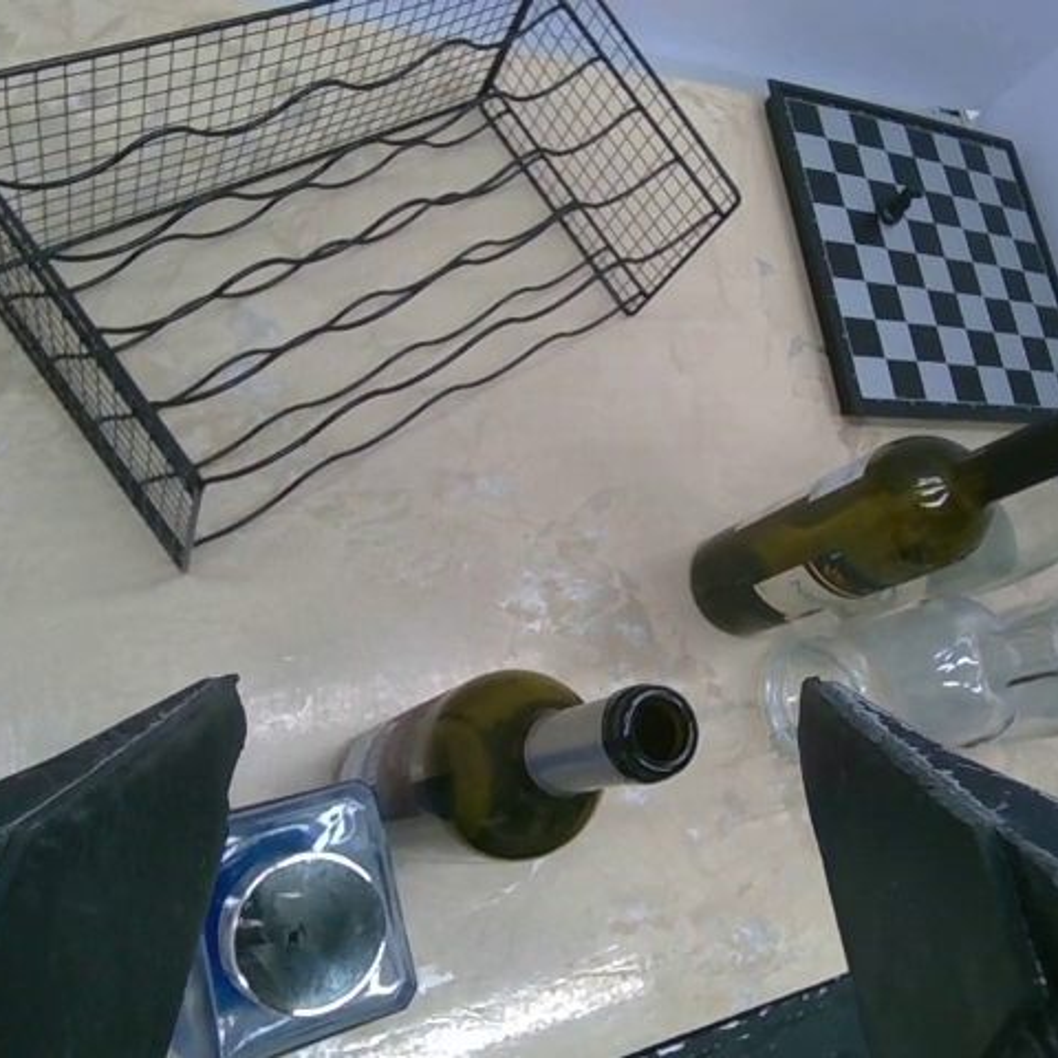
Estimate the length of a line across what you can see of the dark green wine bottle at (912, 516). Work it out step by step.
Physical size ≈ 7.1 cm
Edge pixels: (879, 450), (939, 570)
Apparent size = √((939 − 879)² + (570 − 450)²) = 134 px
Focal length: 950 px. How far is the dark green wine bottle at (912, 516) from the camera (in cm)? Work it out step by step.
Depth = focal length × physical size ÷ apparent size = 950 × 7.1 ÷ 134 = 50.3 cm
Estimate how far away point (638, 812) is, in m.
0.59
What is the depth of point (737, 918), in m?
0.59
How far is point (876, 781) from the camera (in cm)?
11.4
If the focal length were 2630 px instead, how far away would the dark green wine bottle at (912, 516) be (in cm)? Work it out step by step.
Depth = focal length × physical size ÷ apparent size = 2630 × 7.1 ÷ 134 = 139.4 cm
